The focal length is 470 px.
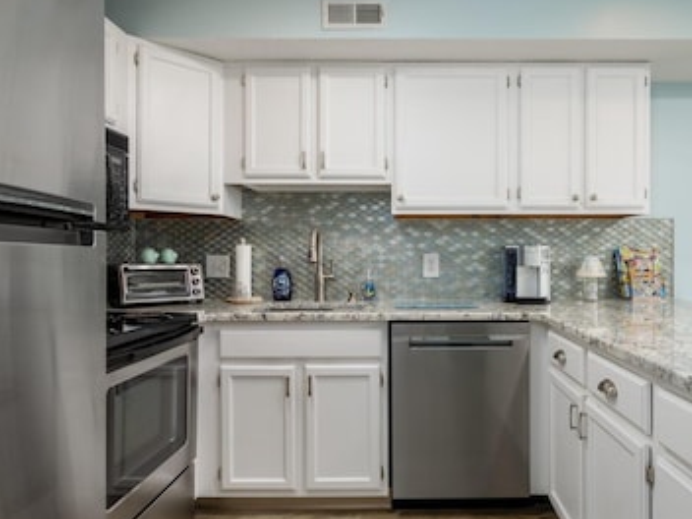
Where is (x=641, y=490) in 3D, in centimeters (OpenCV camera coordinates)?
(76, 59, 112)

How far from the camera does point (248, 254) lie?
274 cm

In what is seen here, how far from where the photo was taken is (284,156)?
2.55 metres

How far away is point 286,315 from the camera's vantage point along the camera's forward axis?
2.22 m

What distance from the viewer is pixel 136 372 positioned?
175cm

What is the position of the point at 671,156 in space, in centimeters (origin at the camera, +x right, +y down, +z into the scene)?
(198, -63, 262)

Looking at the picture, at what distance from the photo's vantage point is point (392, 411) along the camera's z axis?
218 cm

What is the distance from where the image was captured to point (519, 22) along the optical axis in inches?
83.8

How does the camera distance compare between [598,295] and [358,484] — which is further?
[598,295]

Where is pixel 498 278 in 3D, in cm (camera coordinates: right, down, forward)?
(92, 11, 270)

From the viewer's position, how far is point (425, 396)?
2.15 metres

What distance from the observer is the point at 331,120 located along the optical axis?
2.50 metres

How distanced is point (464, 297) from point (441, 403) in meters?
0.78

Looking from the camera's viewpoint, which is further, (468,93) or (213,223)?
(213,223)

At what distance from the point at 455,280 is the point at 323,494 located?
1.32 meters

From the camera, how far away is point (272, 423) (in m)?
2.26

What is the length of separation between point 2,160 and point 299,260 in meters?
1.98

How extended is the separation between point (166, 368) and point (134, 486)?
0.42m

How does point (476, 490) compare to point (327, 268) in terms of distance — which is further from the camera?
point (327, 268)

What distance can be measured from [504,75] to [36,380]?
7.63ft

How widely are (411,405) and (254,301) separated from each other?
109 centimetres
